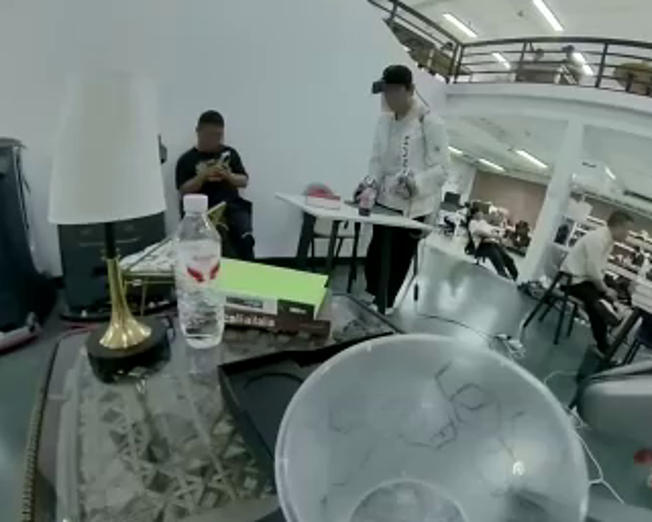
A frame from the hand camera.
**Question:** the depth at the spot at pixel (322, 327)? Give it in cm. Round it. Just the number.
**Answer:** 55

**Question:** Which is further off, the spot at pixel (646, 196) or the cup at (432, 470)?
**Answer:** spot at pixel (646, 196)

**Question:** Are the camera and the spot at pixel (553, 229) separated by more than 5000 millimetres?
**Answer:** No.

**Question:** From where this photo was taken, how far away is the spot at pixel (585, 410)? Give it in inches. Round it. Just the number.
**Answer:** 4

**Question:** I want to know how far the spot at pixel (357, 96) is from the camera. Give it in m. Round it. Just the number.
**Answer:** 2.83

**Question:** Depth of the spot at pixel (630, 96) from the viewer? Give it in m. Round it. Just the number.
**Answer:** 2.44

